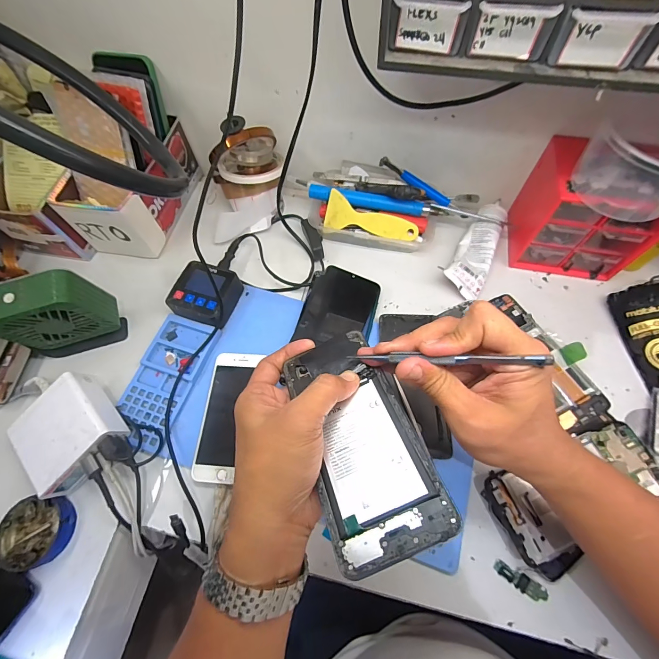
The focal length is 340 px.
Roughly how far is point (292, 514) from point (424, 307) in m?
0.298

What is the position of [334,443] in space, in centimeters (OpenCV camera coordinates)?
(0.4, 8.1, 23.8)

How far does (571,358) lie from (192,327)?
434 mm

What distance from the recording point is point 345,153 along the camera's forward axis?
1.522 feet

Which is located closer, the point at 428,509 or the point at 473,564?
the point at 428,509

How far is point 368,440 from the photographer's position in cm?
23.4

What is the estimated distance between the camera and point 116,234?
1.430 feet

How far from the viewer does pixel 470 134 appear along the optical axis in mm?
411

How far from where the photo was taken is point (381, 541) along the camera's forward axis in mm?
195

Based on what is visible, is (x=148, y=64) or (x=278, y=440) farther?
(x=148, y=64)

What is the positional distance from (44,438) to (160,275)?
22.7 centimetres

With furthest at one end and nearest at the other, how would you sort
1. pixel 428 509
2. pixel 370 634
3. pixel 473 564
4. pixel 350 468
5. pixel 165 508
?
1. pixel 370 634
2. pixel 165 508
3. pixel 473 564
4. pixel 350 468
5. pixel 428 509

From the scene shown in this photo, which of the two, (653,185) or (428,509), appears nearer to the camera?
(428,509)

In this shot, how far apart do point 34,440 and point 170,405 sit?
127mm

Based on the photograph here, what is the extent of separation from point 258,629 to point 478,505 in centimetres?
22.5

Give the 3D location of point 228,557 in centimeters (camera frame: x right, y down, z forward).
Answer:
(-6.3, 14.2, 20.9)

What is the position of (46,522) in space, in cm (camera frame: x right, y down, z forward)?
(-28.4, 19.4, 33.7)

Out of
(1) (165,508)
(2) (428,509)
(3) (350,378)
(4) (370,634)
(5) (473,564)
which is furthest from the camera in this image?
(4) (370,634)

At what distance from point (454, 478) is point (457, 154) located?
0.393m

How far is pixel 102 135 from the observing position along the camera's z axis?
379 mm

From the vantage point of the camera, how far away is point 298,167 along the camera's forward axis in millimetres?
502

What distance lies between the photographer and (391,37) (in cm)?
24.6

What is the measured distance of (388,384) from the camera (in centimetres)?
25.4
